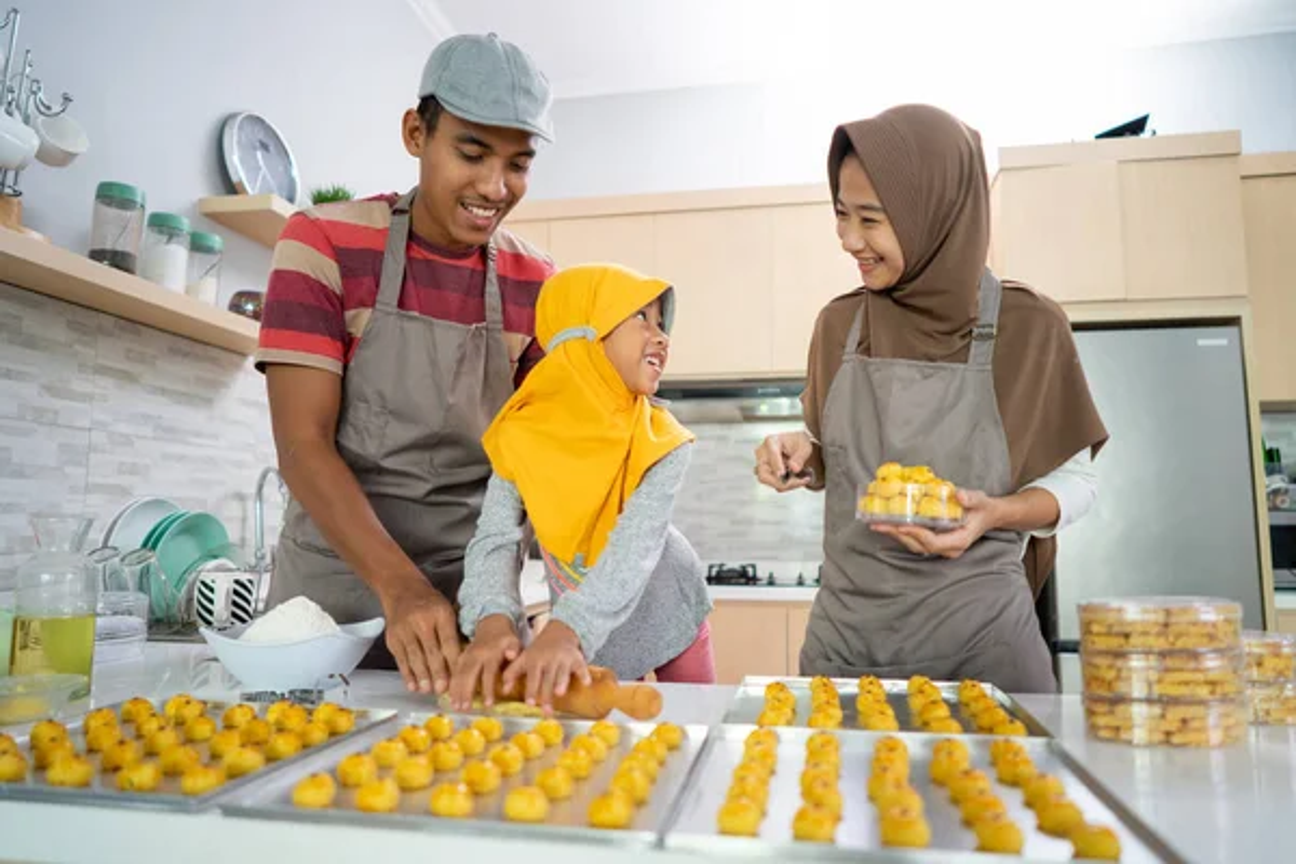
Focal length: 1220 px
Query: Confirm or deny: the glass jar at (57, 603) is wider than 0.2 feet. (yes/no)
Result: yes
Query: Can you tell me whether the clear plastic container at (1161, 625) or the glass jar at (57, 603) is the bigger object?
Result: glass jar
Query: The metal baking tray at (484, 804) is how far from the camera (feet)? No need to be exact.
Result: 3
Query: What's the distance from my viewpoint to the glass jar at (57, 603) (feet)? No need to be exact.
Result: 5
Query: Which would the camera see as farther away: the man wearing gray cap at (407, 359) or the wooden rolling pin?
Result: man wearing gray cap
